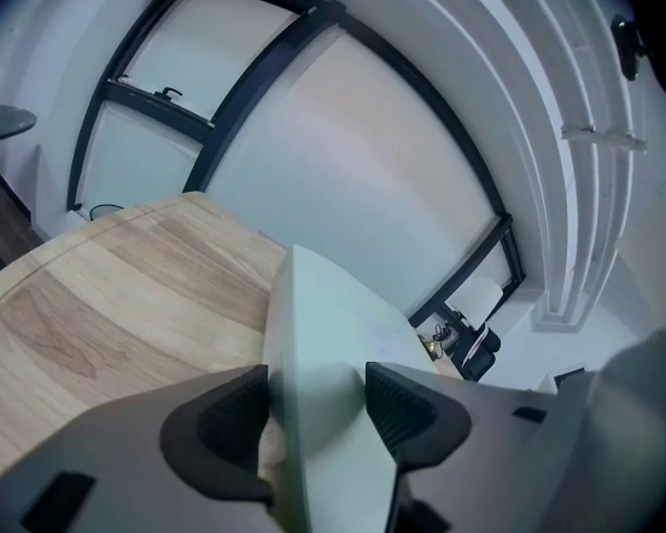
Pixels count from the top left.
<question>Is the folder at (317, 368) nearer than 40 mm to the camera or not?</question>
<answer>nope</answer>
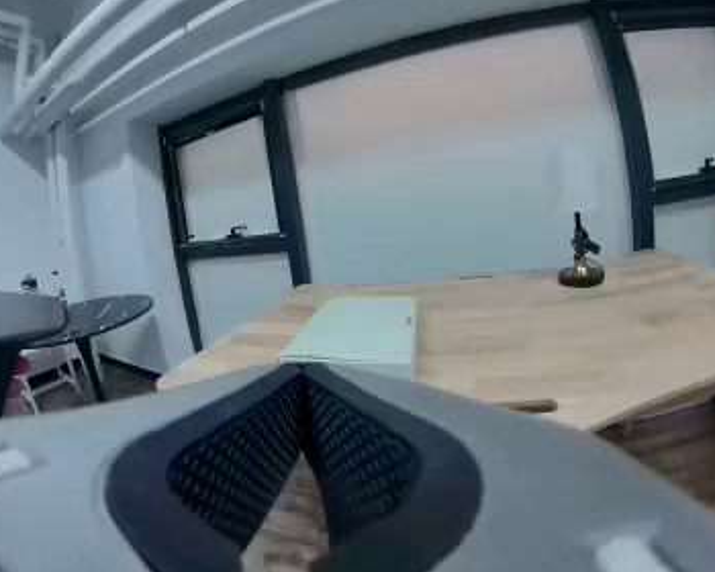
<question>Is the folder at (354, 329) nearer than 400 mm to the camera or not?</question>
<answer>nope</answer>
